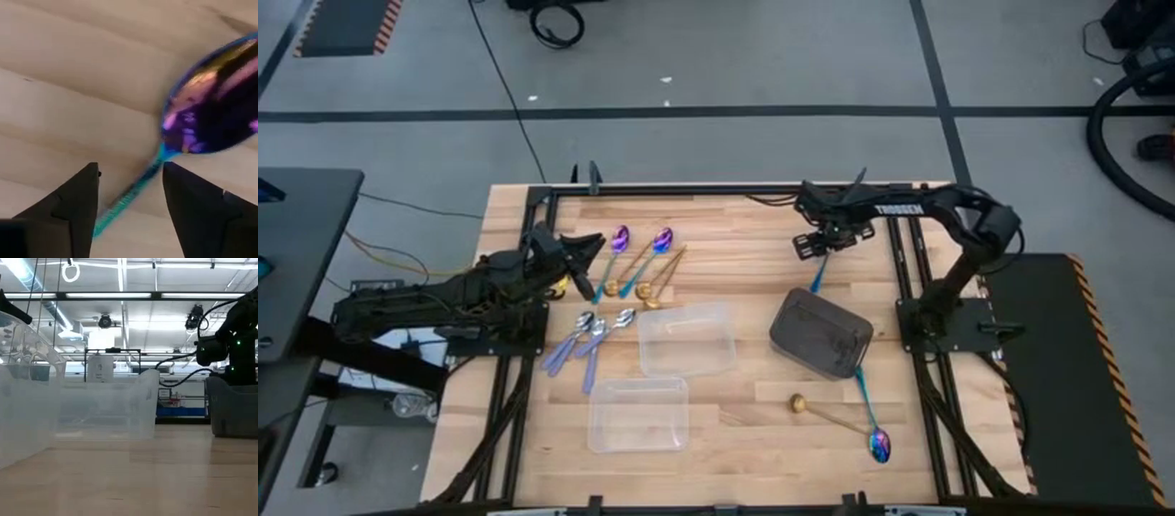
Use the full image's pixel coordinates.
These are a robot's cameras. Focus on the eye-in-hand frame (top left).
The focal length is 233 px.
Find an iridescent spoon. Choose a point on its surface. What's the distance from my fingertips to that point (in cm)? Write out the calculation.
Where the fingertips would meet: pixel (135, 170), depth ≈ 10.9 cm
Iridescent spoon: pixel (241, 89), depth ≈ 9.7 cm
Forward = object depth - fingertip depth = 9.7 - 10.9 = -1.2 cm
Right of the fingertips ≈ 4.4 cm
Down from the fingertips ≈ -3.6 cm
Straight-line distance = sqrt(forward^2 + right^2 + down^2) = sqrt((-1.2)^2 + 4.4^2 + (-3.6)^2) = 5.8 cm
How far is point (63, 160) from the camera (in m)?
0.126
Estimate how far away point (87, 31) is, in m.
0.116
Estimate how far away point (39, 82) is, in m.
0.118
